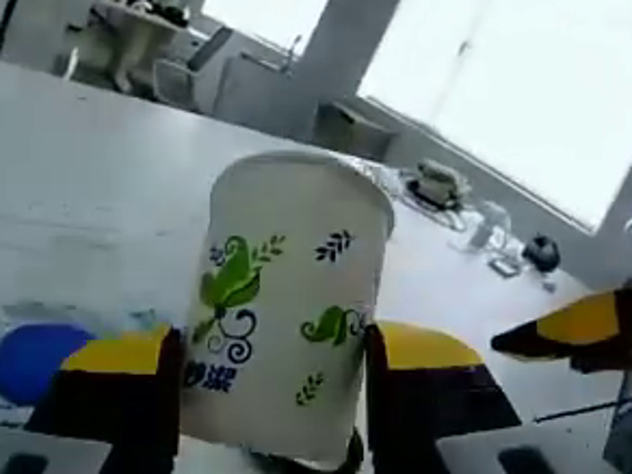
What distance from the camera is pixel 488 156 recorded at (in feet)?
7.695

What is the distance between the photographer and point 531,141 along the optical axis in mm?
2176

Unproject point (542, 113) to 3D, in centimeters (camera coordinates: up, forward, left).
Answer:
(57.7, 212.7, -119.8)

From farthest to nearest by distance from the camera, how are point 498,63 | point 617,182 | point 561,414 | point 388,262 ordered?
point 498,63
point 617,182
point 388,262
point 561,414

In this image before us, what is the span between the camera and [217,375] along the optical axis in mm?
106

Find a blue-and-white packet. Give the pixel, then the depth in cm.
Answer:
[18, 360], 27.8 cm

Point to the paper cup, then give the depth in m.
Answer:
(288, 301), 0.110 m

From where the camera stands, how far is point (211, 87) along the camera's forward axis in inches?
137.33

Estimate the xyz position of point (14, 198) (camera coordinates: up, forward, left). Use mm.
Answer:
(27, 445, 346)

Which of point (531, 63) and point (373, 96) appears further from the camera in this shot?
point (373, 96)

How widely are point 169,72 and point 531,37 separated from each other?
2.227m

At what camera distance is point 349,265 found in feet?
0.386

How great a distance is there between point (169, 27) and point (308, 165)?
133.48 inches

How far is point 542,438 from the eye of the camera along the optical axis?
6.4 cm

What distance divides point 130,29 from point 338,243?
392.5 cm

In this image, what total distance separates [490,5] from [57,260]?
2.624m

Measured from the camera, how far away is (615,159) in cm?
186.7

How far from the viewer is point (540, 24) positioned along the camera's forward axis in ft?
6.857

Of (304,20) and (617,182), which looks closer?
(617,182)
